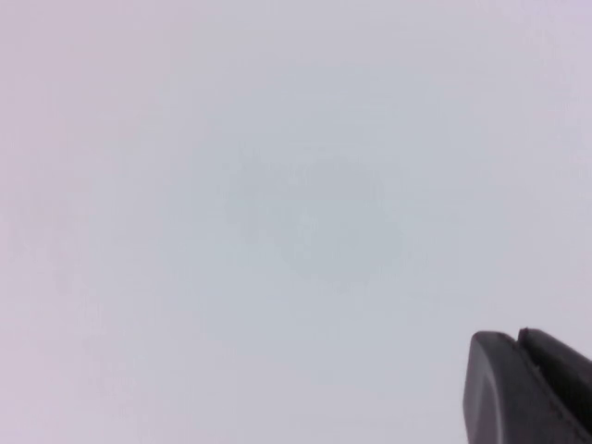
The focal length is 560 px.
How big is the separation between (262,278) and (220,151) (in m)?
0.093

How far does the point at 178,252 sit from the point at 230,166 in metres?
0.071

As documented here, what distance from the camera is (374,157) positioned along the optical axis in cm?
37.4

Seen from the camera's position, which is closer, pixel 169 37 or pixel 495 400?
pixel 495 400

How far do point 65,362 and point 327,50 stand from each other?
28.8 centimetres

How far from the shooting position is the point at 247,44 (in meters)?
0.379

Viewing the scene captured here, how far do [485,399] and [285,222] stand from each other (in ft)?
0.945

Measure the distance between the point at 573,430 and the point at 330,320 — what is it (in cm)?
31.0

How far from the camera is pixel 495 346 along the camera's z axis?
0.102 m

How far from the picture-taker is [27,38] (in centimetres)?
39.6

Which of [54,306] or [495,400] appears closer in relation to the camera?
[495,400]

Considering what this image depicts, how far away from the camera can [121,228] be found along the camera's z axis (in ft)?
1.306

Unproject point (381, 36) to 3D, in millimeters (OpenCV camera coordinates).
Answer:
(58, -127, 368)

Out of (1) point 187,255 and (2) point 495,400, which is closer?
(2) point 495,400

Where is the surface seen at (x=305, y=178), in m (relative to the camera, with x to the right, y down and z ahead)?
(0.009, -0.036, 0.381)

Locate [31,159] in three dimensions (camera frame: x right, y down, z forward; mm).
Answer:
(-186, -51, 401)

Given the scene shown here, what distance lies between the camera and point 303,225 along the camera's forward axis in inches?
15.07

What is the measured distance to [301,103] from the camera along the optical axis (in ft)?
1.238

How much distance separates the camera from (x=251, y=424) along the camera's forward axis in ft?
1.279

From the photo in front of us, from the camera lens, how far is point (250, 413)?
0.391 m

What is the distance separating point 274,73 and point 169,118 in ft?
0.259
